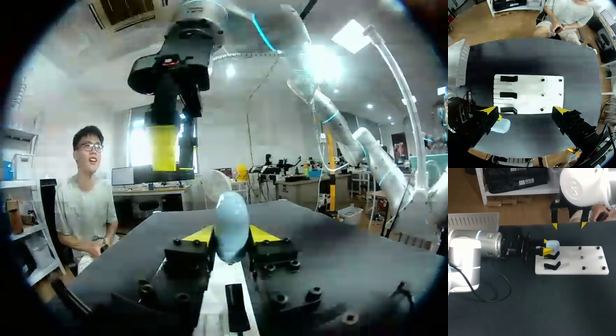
Operator: Between the spot at (218, 111) and the spot at (289, 130), how far is it (m)?
Robot: 1.53 m
Operator: Need depth of the spot at (260, 180) from the camera. Use m.
Robot: 2.24 m
Operator: Which has the larger distance to the camera, the spot at (272, 186) or the spot at (289, 130)?
Robot: the spot at (289, 130)
Operator: What's the range from the camera to the spot at (136, 276) (m)?
Robot: 0.18 m
Operator: Is the spot at (325, 192) more remote from the camera than the spot at (295, 161)?
Robot: no
Operator: Distance, the spot at (325, 192) to the spot at (272, 186) (m)?
Robot: 0.83 m
Operator: what depth is the spot at (218, 111) at
Use m.
Robot: 2.78 m
Operator: What is the direct line distance between the spot at (295, 161) and the spot at (260, 180) (m)?
Robot: 1.10 m
